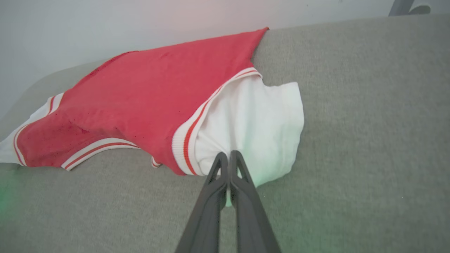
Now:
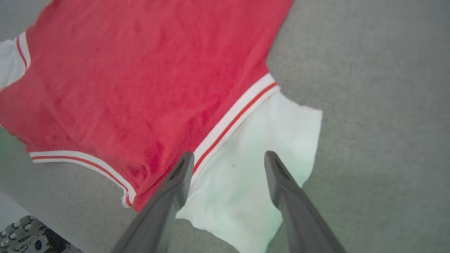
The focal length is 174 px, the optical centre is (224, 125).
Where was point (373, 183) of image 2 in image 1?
out of view
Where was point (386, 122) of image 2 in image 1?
[375, 203]
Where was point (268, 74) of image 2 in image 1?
moved
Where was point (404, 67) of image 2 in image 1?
[373, 131]
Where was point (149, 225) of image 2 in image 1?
on the gripper
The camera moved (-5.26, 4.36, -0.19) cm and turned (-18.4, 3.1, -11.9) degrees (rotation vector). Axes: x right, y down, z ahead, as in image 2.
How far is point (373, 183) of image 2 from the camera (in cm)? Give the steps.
Match in image 1: out of view, so can't triangulate
Depth by eye ≈ 15.4 cm
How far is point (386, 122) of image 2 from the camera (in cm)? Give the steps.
Match in image 1: (375, 203)
Lens distortion: too large to triangulate
Depth by eye ≈ 16.6 cm
